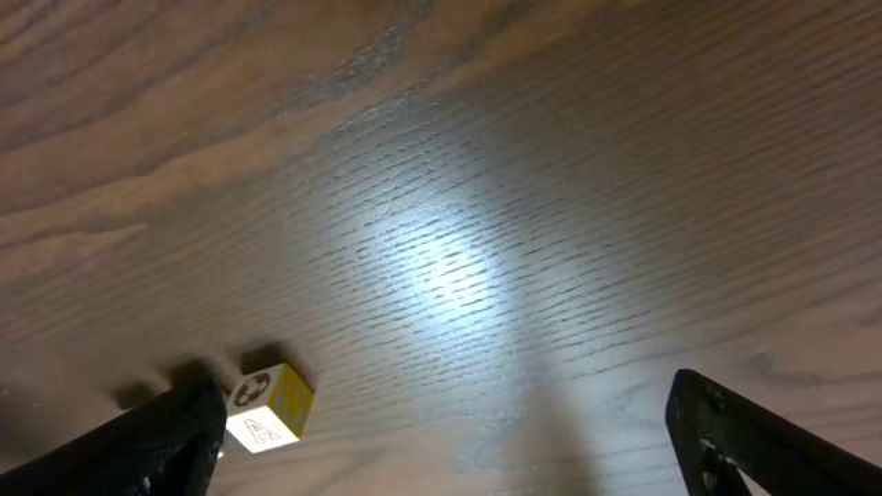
Tell the distance of the fingers tips to the block located at x=270, y=398. A rough figure will do.
15 cm
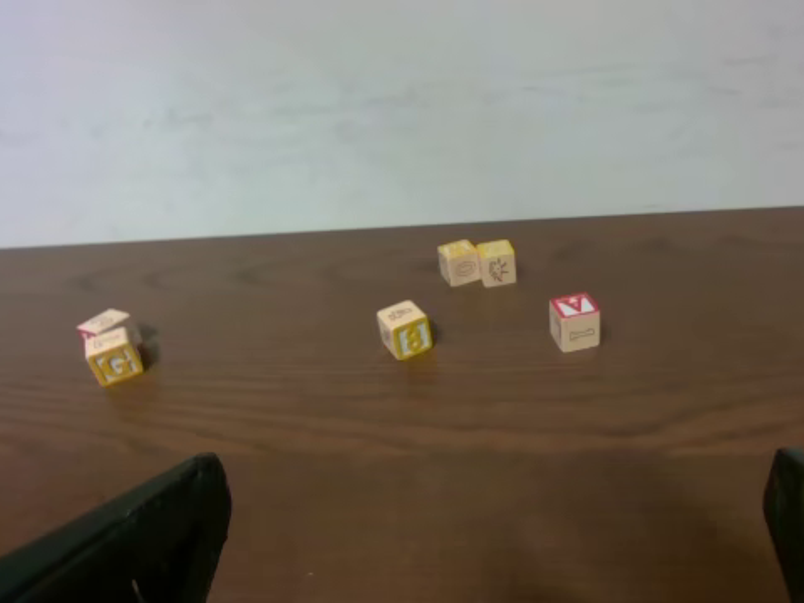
Tell the distance of the fingers tips to the pale block located at x=113, y=357. A rough figure will do.
43 cm
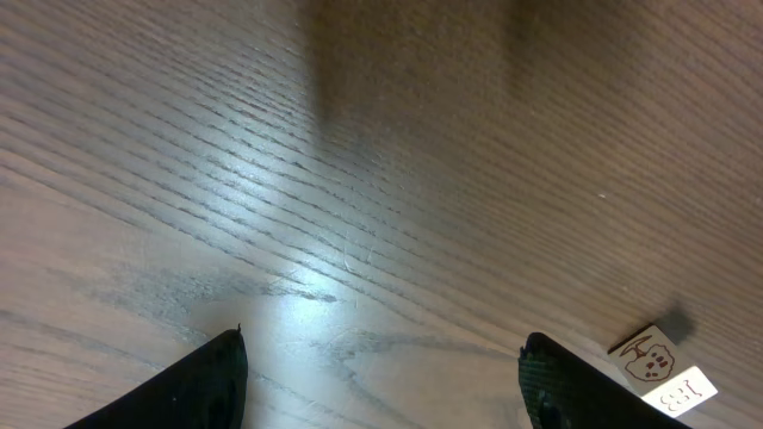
Tell the distance of the fingers tips to the block located at x=665, y=379. A rough figure will do.
18 cm
